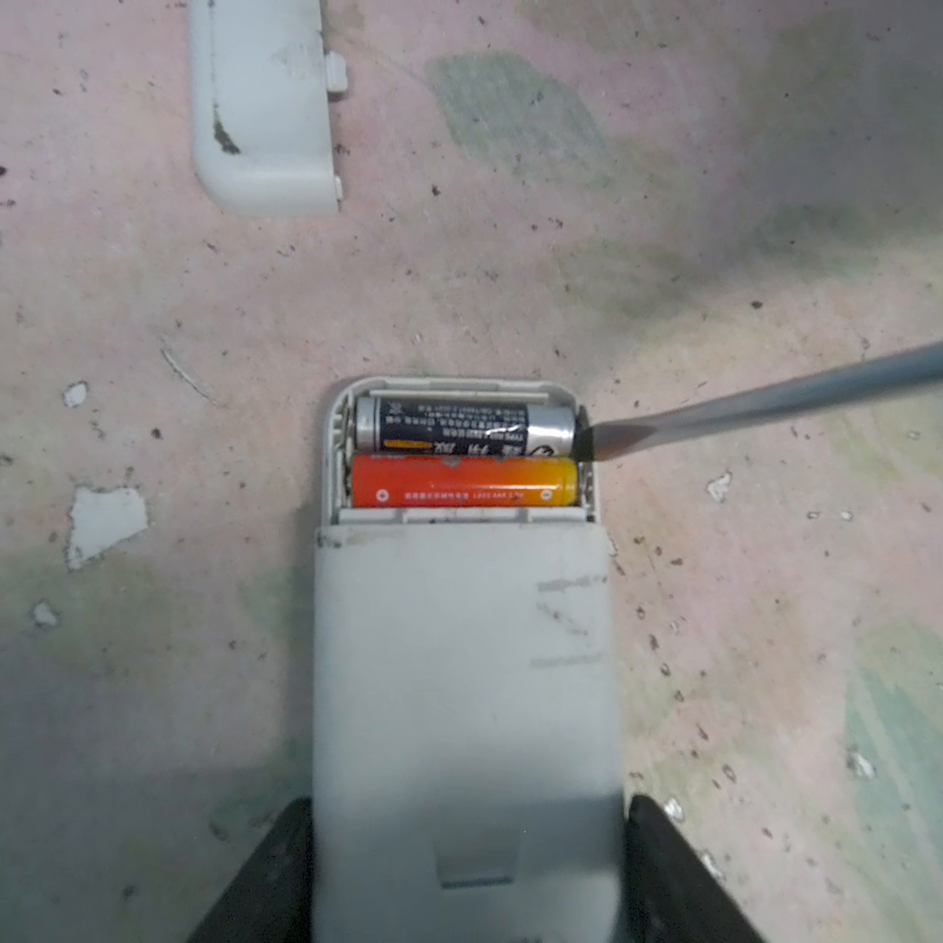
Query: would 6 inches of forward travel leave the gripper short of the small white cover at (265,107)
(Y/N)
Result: N.
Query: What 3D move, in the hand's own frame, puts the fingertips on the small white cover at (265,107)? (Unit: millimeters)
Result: Left 38 millimeters, up 108 millimeters, forward 63 millimeters.
